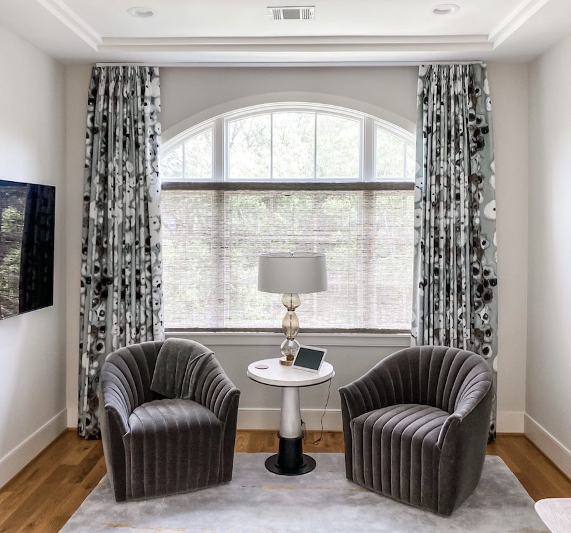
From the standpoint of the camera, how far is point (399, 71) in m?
3.88

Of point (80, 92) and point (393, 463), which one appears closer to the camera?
point (393, 463)

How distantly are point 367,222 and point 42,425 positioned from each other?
267cm

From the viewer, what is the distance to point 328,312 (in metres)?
4.05

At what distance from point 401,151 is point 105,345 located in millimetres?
2592

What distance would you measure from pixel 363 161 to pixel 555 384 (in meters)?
2.00

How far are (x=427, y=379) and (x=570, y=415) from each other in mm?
887

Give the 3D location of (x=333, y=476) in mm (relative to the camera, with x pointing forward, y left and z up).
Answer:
(3268, -290, -1272)

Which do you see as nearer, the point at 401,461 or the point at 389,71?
the point at 401,461

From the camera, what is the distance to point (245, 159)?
4035 mm

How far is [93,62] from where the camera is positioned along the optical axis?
12.5 ft

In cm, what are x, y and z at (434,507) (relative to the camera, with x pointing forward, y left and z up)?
(281, -77, -126)

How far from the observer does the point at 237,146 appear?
4035 mm

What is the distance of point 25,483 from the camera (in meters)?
3.18

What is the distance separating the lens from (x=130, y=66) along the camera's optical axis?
3816mm

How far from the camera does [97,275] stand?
3832 mm

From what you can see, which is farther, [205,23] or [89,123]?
[89,123]

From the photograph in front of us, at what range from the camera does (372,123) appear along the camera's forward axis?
3.97 metres

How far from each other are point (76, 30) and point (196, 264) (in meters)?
1.72

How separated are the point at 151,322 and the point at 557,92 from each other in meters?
3.10

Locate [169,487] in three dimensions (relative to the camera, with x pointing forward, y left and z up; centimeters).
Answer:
(297, 64, -121)
